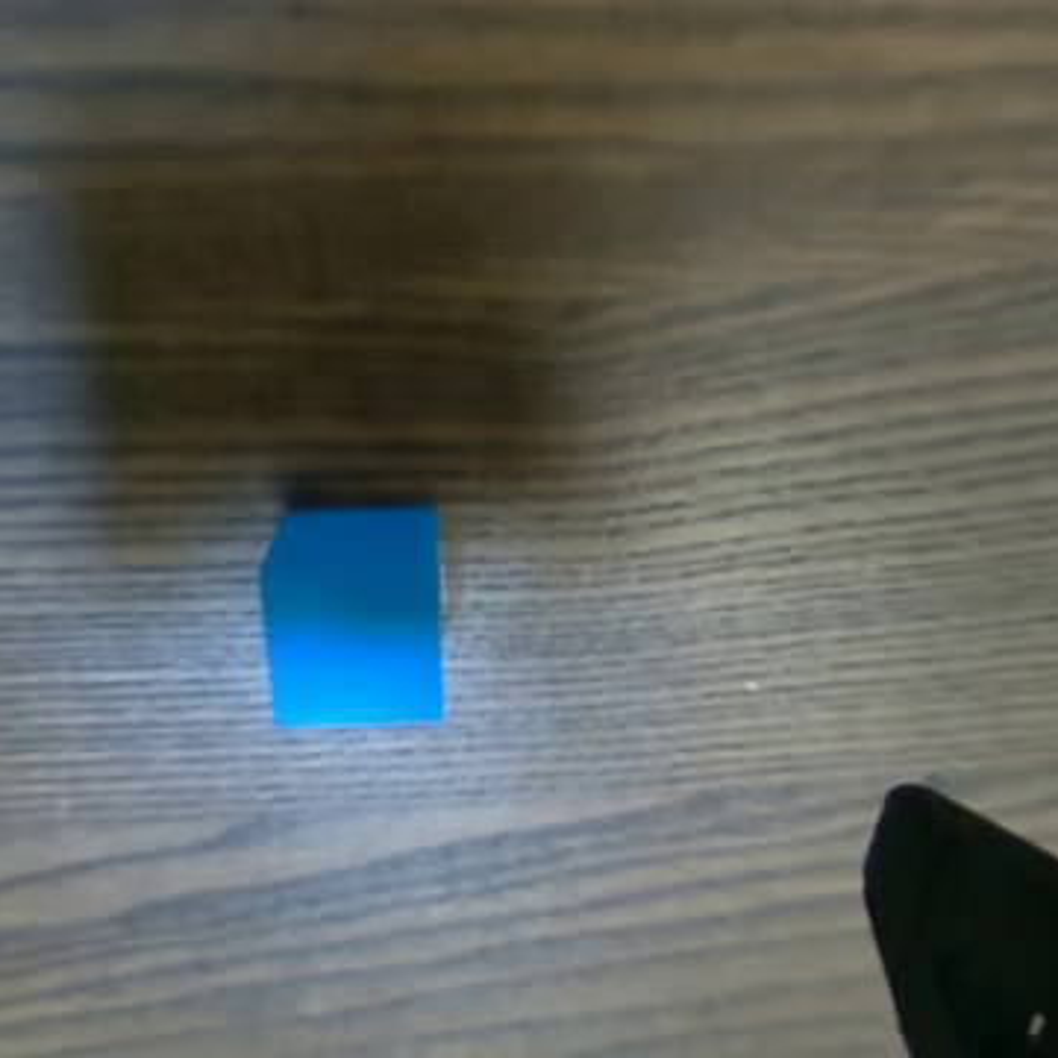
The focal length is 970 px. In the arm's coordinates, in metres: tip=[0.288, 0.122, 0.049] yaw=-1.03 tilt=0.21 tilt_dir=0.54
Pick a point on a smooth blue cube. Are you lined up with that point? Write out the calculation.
Smooth blue cube: at (351, 562)
Spot straight below the gripper: (417, 666)
Error right in the picture ≈ -0.009 m
Error up in the picture ≈ 0.014 m
Picture right, in the arm's axes = (cos(yaw), sin(yaw)) = (cos(-1.03), sin(-1.03)) = (0.515, -0.857)
Picture up, in the arm's axes = (-sin(yaw), cos(yaw)) = (0.857, 0.515)
Move = error right × picture right + error up × picture up = -0.009 × (0.515, -0.857) + 0.014 × (0.857, 0.515) = (0.007, 0.015) m
Target = tip + move = (0.288, 0.122) + (0.007, 0.015) = (0.295, 0.137) m
Length of the move = √(0.007² + 0.015²) = 0.017 m
Lined up (within 0.02 m)? 0.017 < 0.02, so yes
